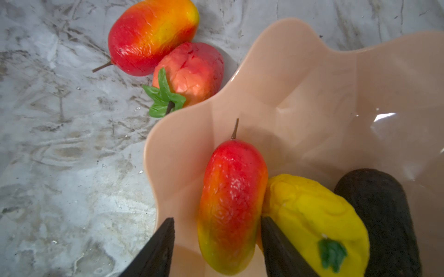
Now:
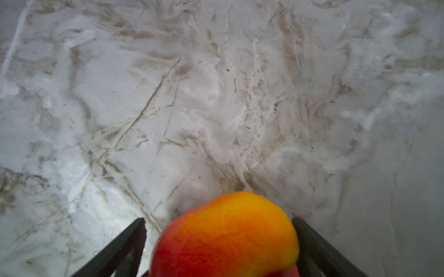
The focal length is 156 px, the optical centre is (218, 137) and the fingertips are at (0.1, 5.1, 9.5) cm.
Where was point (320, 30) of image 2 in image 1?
out of view
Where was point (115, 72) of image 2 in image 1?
out of view
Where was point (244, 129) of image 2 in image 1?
out of view
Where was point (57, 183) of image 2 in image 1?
[36, 52]
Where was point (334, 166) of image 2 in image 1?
out of view
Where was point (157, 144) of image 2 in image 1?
[104, 9]
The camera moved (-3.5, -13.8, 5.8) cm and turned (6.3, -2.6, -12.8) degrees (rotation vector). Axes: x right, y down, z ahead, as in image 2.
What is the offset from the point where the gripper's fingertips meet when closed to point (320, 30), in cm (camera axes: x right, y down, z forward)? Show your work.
In image 1: out of view, so can't triangulate
Depth by eye ≈ 14.3 cm
Right of the camera ≈ 9.4 cm
Down from the camera ≈ -9.2 cm
From the fingertips = (right, down, depth) - fingertips = (9.4, -9.2, 14.3) - (0.1, 5.1, 9.5) = (9.3, -14.3, 4.8) cm
Would closing now pinch that exact spot? no
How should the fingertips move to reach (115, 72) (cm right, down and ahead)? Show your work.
In image 1: out of view, so can't triangulate
Depth by eye ≈ 13.8 cm
Right of the camera ≈ -9.2 cm
Down from the camera ≈ -5.4 cm
From the fingertips = (right, down, depth) - fingertips = (-9.2, -5.4, 13.8) - (0.1, 5.1, 9.5) = (-9.3, -10.5, 4.3) cm
Would closing now pinch that exact spot? no
